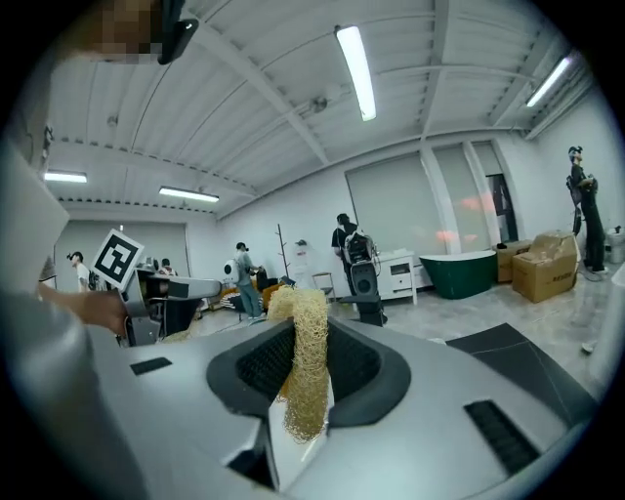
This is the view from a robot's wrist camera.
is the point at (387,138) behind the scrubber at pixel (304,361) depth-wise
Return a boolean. True
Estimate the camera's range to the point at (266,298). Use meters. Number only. 2.75
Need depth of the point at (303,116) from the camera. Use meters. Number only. 1.65
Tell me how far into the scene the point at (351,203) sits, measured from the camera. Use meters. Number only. 2.75
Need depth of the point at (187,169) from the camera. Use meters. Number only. 1.92
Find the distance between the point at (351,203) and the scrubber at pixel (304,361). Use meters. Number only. 2.92
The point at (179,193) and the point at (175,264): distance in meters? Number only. 2.09
